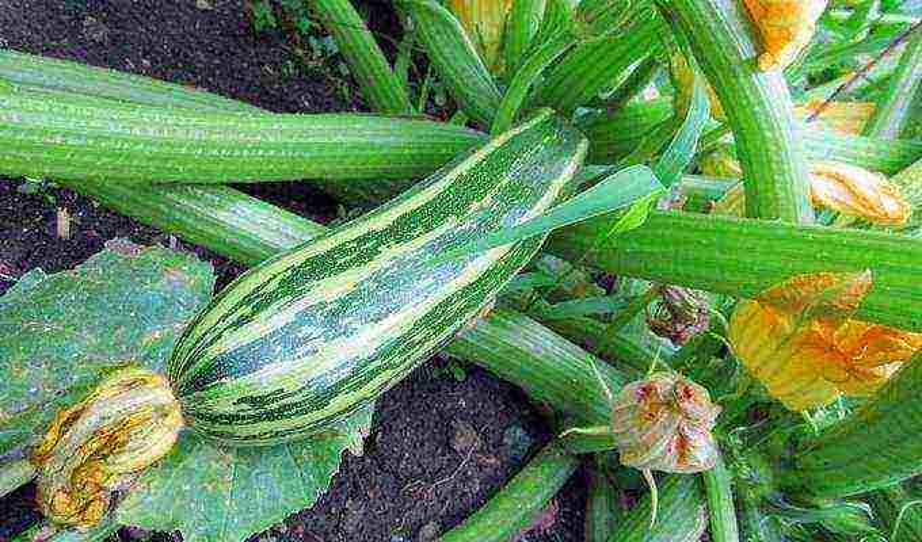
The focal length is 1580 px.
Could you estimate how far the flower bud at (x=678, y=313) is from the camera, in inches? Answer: 36.5 inches
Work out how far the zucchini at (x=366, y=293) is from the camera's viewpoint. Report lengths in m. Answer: 0.778 meters
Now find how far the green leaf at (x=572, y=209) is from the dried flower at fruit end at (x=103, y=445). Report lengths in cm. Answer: 24.8 centimeters
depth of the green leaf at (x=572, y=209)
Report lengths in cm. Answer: 69.9 centimeters
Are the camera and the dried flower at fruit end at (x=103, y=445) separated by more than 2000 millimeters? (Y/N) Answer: N
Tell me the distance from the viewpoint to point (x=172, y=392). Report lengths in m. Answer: 0.761 meters
